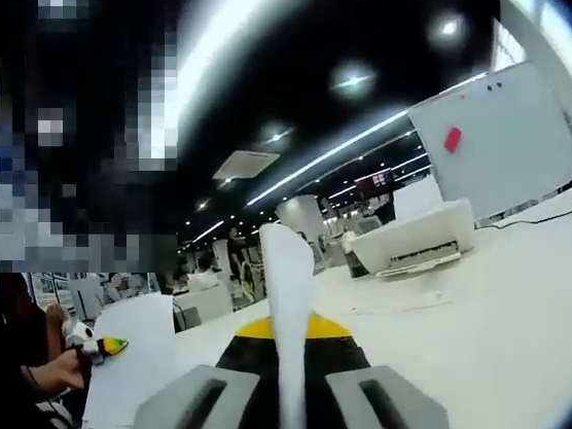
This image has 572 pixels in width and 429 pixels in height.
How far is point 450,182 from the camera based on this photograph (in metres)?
0.72

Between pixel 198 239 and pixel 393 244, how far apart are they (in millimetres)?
5147

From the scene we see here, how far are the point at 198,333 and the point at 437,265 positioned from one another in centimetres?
73.6

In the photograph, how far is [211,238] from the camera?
513.4cm

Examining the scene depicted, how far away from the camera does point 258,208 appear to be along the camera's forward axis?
5.58 m

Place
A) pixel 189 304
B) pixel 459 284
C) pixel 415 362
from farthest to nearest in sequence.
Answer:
pixel 189 304 → pixel 459 284 → pixel 415 362

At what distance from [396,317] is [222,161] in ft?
11.26

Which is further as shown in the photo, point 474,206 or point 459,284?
point 474,206

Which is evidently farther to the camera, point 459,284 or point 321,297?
point 321,297

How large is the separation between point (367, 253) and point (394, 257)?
0.10 meters

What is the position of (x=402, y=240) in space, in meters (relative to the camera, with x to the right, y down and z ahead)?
(0.365, 0.080, 0.606)

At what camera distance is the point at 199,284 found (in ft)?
6.60

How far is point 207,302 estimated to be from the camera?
188.7 centimetres

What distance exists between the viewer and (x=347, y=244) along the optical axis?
80.1 centimetres

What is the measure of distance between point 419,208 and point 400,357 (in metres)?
0.72

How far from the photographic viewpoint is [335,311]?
476 millimetres

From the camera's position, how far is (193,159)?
10.669 ft

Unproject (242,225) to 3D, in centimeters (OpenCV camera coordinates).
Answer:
(-110.0, 28.3, 537.9)

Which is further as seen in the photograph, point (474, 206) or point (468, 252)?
point (474, 206)

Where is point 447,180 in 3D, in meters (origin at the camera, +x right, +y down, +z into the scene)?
(0.688, -0.149, 0.734)

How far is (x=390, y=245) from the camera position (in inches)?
25.08

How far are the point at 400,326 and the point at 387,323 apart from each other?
35mm

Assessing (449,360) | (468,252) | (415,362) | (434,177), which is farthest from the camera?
(434,177)
